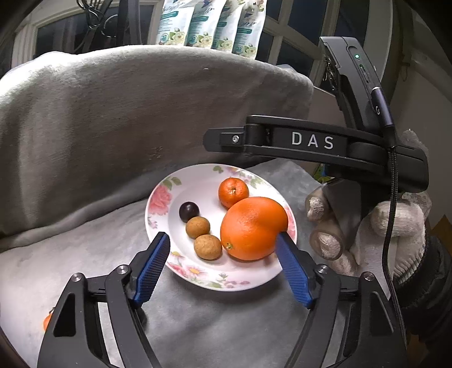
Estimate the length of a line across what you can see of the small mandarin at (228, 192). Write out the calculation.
Physical span ≈ 4.0 cm
Edge pixels: (219, 199), (245, 183)
Apparent span = √((245 - 219)² + (199 - 183)²) = 31 px
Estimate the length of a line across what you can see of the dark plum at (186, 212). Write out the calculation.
Physical span ≈ 2.5 cm
Edge pixels: (179, 216), (197, 206)
Apparent span = √((197 - 179)² + (216 - 206)²) = 21 px
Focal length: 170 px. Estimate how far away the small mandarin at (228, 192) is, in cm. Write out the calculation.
Depth = focal length · physical span / apparent span = 170 · 4.0 / 31 = 21.9 cm
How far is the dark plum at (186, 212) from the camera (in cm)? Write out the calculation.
Depth = focal length · physical span / apparent span = 170 · 2.5 / 21 = 20.2 cm
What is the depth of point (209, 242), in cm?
16.8
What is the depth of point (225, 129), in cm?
12.3
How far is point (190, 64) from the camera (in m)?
0.15
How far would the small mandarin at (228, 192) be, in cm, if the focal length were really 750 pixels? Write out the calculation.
Depth = focal length · physical span / apparent span = 750 · 4.0 / 31 = 96.8 cm
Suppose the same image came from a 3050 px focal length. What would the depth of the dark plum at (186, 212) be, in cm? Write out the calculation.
Depth = focal length · physical span / apparent span = 3050 · 2.5 / 21 = 363.1 cm
